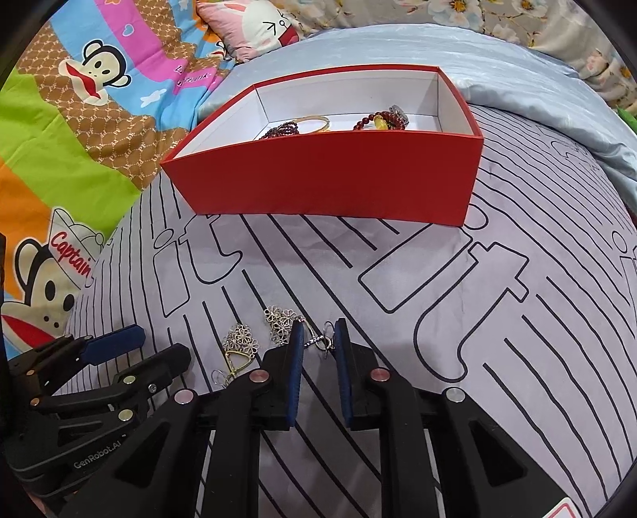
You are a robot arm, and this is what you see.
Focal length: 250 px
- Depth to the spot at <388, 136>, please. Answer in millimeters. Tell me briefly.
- The z-distance from the camera to the spot at <388, 136> is 104 mm.
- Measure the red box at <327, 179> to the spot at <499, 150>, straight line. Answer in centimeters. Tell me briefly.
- From the red box at <327, 179> to the spot at <499, 150> it is 18.5 cm.
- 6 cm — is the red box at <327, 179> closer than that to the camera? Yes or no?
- No.
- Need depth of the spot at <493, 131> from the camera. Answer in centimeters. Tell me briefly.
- The camera is separated from the spot at <493, 131> by 19.0 cm.
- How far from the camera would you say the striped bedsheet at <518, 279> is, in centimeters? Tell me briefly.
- In this image, the depth of the striped bedsheet at <518, 279> is roughly 11.3 cm.
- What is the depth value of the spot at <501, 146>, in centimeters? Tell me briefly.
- Looking through the camera, the spot at <501, 146> is about 17.5 cm away.
